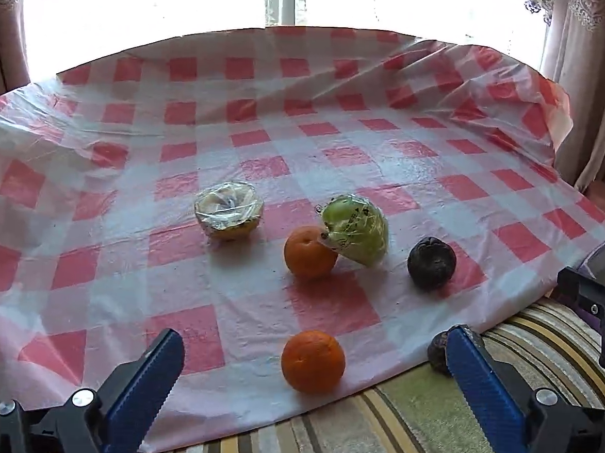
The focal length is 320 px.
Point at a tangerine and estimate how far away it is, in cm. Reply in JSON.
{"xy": [312, 362], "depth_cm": 16.8}
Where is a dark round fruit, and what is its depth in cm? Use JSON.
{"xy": [432, 261], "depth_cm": 24.3}
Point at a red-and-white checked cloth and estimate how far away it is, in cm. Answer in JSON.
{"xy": [80, 247], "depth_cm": 27.4}
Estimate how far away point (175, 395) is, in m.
0.173
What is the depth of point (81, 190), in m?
0.335
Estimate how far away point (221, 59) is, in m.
0.539
